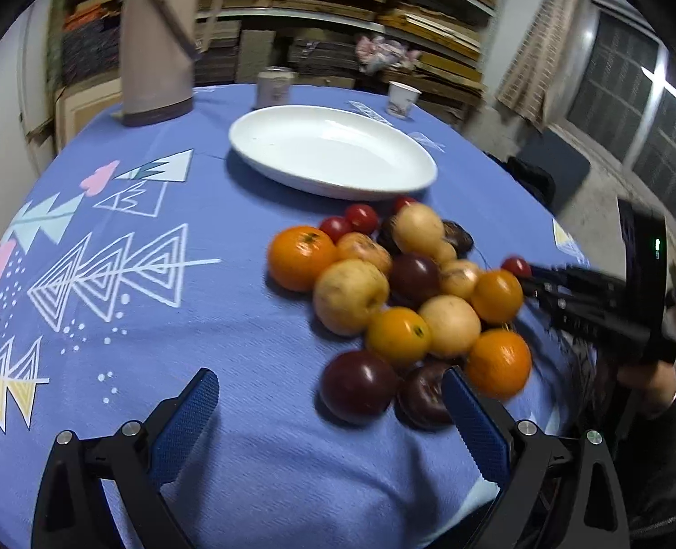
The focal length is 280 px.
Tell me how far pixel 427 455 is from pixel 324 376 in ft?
0.25

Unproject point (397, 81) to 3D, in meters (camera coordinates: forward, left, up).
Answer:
(1.226, -0.331, 1.058)

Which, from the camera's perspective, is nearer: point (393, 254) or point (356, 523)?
point (356, 523)

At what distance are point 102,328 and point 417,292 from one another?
21.6 cm

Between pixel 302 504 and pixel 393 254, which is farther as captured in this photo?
pixel 393 254

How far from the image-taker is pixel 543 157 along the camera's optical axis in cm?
109.7

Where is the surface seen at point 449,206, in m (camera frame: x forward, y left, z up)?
(0.324, -0.140, 0.087)

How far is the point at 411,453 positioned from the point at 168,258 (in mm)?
211

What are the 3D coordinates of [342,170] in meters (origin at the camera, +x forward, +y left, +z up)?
(0.311, -0.006, 0.123)

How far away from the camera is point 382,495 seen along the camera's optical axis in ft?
0.35

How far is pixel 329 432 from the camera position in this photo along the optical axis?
129 millimetres

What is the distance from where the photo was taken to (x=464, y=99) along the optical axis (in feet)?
4.53

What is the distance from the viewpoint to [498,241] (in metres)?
0.30

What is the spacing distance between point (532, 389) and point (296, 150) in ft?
1.17

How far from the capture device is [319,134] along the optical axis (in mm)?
374

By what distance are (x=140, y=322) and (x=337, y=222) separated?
16.0 centimetres

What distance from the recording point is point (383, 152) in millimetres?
373

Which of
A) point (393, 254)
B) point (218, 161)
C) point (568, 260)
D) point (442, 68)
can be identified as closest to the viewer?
point (393, 254)

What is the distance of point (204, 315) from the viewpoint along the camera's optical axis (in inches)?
6.32

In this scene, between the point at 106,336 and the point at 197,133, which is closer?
the point at 106,336

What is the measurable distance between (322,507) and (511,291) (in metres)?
0.17

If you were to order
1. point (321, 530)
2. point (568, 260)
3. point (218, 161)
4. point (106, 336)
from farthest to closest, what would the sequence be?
point (568, 260)
point (218, 161)
point (106, 336)
point (321, 530)

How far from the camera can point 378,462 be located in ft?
0.39
